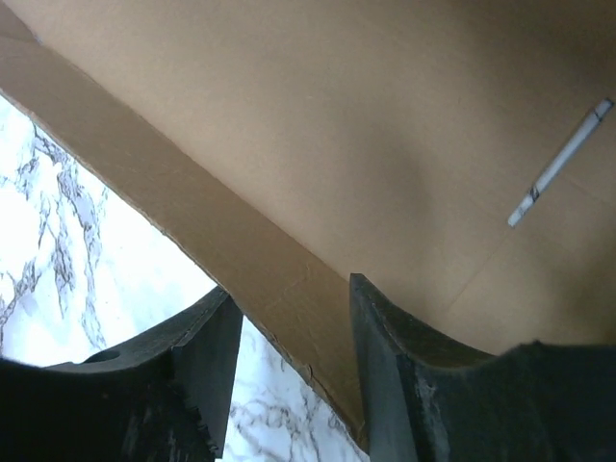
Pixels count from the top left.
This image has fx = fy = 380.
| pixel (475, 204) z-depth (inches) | 6 |
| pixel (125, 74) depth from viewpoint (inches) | 8 |
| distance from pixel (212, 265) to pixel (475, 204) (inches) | 4 |
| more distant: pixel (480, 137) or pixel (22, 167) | pixel (22, 167) |
